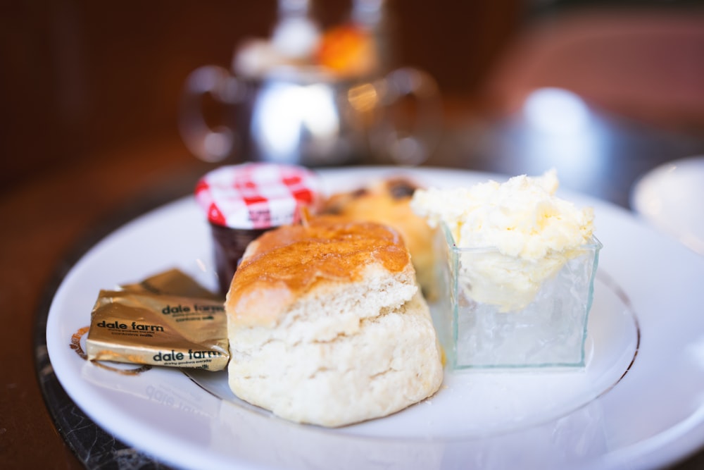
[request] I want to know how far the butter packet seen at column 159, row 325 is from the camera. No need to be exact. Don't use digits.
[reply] Twenty-six centimetres.
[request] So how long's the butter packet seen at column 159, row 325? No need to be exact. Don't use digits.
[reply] Four centimetres.
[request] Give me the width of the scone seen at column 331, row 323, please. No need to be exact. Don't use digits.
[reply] Six centimetres.
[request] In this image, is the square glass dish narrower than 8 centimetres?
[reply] Yes.
